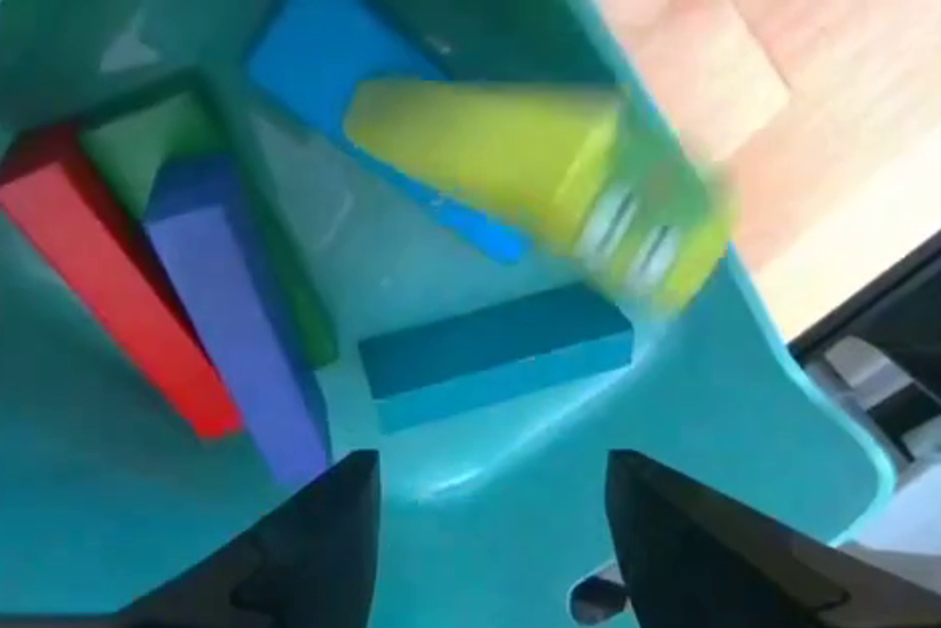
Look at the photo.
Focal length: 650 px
Operator: After releasing the red bar, which way in the camera image should the wrist move to get to the light blue block located at (451, 365), right or left? Format: JSON
Robot: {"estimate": "right"}
Operator: If this image were projected onto a thin translucent screen, which side of the red bar would the dark blue block located at (206, 240) seem to be on, right or left, to someone standing beside the projector? Format: JSON
Robot: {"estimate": "right"}
Operator: Zoomed in at the bottom of this image and scrolling up, which of the dark blue block located at (206, 240) or the light blue block located at (451, 365) comes into view first? Format: JSON
Robot: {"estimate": "the light blue block"}
Operator: Cropping slivers off the image's upper edge, which object is lost sooner, the light blue block located at (451, 365) or the dark blue block located at (206, 240)? Format: JSON
Robot: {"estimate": "the dark blue block"}
Operator: With image x growing to the right, if the target is the light blue block located at (451, 365) and the gripper is at the dark blue block located at (206, 240), is the error (target x minus gripper x) negative or positive? Format: JSON
Robot: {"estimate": "positive"}
